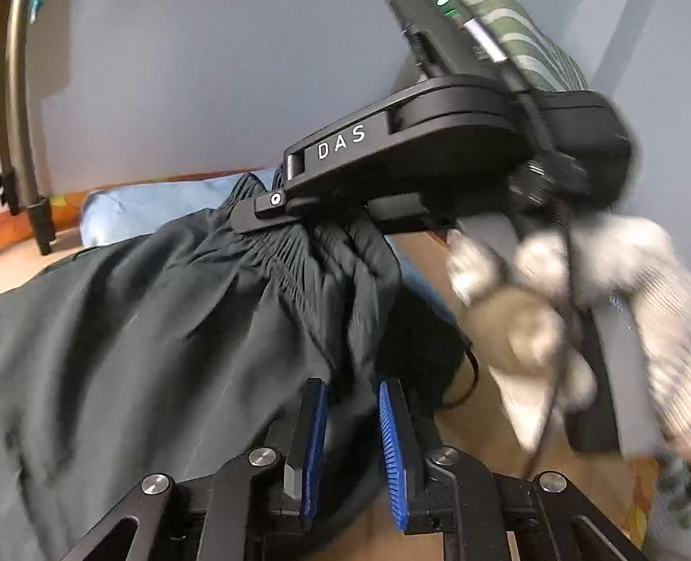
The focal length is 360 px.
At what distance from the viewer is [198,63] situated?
30.6 centimetres

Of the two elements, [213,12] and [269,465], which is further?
[213,12]

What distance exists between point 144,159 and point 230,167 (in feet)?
0.386

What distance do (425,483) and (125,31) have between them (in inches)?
15.96

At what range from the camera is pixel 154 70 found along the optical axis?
0.282 m

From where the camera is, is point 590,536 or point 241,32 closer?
point 590,536

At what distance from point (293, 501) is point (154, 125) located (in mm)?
397

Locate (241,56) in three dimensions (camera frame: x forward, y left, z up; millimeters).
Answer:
(328, 117, 252)

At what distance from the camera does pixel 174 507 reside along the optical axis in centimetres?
5.9

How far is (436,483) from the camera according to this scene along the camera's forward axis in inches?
2.75

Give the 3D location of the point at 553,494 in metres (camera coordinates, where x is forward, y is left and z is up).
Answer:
(0.058, -0.046, -0.047)

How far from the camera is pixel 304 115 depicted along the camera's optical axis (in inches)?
17.30

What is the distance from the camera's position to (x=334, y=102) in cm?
45.0

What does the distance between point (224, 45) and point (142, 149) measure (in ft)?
0.481

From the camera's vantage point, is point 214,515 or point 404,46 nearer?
point 214,515

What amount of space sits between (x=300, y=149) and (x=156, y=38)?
0.311 meters

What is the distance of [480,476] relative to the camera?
67 millimetres

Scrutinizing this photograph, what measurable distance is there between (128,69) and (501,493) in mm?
417

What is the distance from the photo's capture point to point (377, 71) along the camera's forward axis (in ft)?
1.454

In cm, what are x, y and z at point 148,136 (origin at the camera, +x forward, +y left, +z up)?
(33.0, 22.1, 16.3)

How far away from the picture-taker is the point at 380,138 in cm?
8.3

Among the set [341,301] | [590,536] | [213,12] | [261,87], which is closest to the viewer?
[590,536]

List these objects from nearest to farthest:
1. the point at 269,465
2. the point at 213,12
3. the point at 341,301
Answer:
1. the point at 269,465
2. the point at 341,301
3. the point at 213,12
